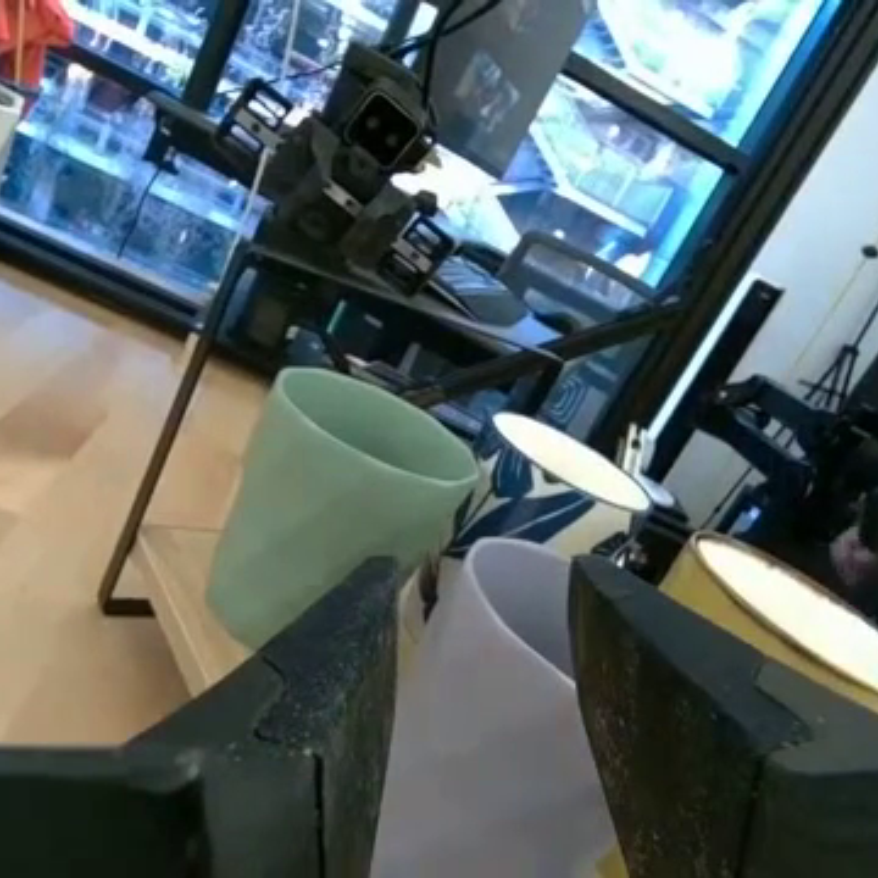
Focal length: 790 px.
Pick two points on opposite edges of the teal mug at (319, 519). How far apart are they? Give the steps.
True size ~ 7.7 cm
Edge pixels: (240, 486), (420, 562)
Size in the image = sqrt((420 - 240)**2 + (562 - 486)**2) = 195 px
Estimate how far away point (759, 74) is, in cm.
274.5
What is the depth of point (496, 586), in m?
0.261
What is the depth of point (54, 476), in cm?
45.9
